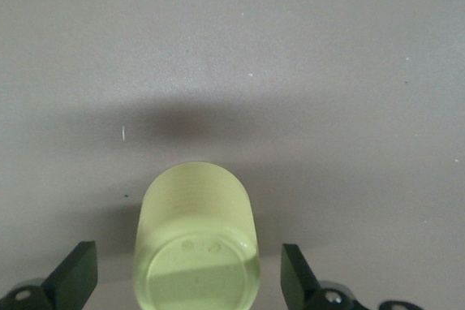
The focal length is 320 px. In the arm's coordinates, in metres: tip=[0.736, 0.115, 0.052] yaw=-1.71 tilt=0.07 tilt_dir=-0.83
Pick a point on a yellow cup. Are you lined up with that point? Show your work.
Yellow cup: pixel (197, 259)
Going straight down, the gripper lands at: (192, 251)
Offset right in the image ≈ 0.004 m
Offset up in the image ≈ 0.011 m, ignoring height (the point only appears below the landing spot because of the viewpoint)
Image right, in the arm's axes = (cos(yaw), sin(yaw)) = (cos(-1.71), sin(-1.71)) = (-0.139, -0.990)
Image up, in the arm's axes = (-sin(yaw), cos(yaw)) = (0.990, -0.139)
Move = offset right · image right + offset up · image up = 0.004 · (-0.139, -0.990) + 0.011 · (0.990, -0.139) = (0.010, -0.005) m
New position = tip + move = (0.736, 0.115) + (0.010, -0.005) = (0.746, 0.110) m
Length of the move = √(0.010² + (-0.005)²) = 0.011 m
Lined up (within 0.02 m)? 0.011 < 0.02, so yes
